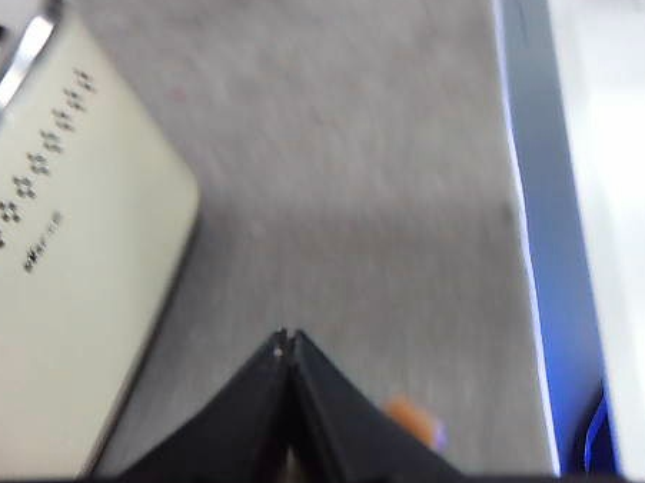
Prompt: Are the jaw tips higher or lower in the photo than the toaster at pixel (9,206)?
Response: lower

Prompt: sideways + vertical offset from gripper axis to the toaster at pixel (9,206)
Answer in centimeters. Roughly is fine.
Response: 12 centimeters left / 2 centimeters down

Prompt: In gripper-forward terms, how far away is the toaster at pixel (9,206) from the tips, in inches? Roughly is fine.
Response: 6 inches

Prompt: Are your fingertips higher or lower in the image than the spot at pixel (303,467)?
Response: higher

